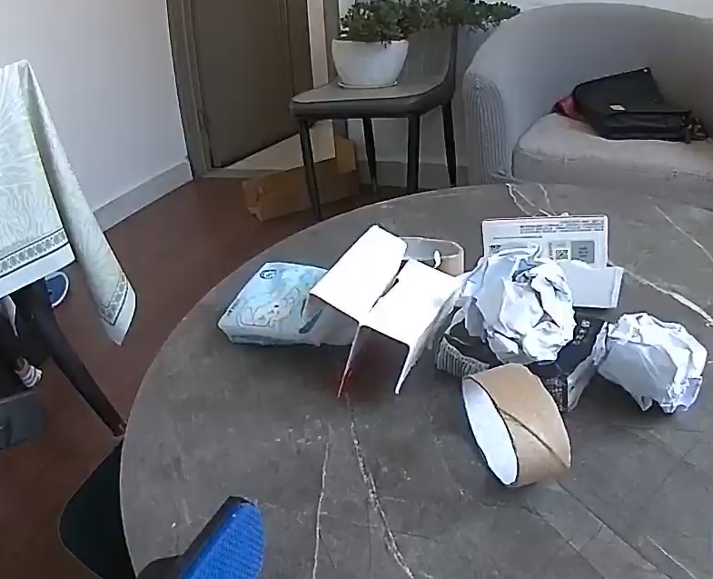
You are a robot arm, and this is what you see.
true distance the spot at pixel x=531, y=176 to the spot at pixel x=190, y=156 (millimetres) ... 1839
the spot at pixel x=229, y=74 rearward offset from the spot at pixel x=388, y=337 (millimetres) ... 2276
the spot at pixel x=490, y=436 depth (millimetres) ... 224
